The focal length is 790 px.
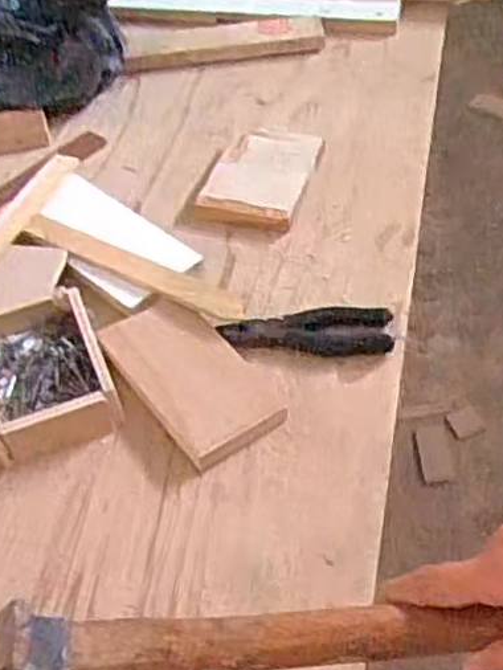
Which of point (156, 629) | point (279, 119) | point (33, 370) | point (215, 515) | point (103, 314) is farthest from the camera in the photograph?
point (279, 119)

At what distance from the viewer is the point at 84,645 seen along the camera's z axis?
0.341 meters

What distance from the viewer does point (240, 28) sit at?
1020mm

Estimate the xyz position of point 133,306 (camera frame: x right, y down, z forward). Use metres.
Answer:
(-0.102, -0.024, 0.702)

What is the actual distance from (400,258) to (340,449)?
0.750 feet

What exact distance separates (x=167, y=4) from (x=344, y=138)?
0.359 meters

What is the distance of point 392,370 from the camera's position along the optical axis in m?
0.643

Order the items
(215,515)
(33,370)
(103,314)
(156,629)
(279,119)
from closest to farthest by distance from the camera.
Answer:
(156,629)
(215,515)
(33,370)
(103,314)
(279,119)

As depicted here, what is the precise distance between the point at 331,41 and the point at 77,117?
1.052 ft

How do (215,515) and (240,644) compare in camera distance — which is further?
(215,515)

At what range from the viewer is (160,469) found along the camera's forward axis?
1.965ft

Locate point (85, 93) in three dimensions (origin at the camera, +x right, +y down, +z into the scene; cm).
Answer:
(-18.9, -27.6, 95.4)

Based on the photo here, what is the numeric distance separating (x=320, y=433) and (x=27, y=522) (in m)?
0.225

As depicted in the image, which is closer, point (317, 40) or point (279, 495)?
point (279, 495)

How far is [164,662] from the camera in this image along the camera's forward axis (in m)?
0.344

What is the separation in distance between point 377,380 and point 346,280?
117 mm

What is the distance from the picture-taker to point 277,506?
0.575m

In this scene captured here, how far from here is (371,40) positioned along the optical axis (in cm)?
99.7

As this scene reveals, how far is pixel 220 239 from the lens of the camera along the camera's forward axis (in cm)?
76.7

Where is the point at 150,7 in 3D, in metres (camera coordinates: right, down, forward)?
(-0.129, -0.426, 1.083)

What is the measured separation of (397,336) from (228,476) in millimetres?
189

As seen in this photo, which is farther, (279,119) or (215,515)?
(279,119)

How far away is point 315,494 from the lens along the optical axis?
57.9cm
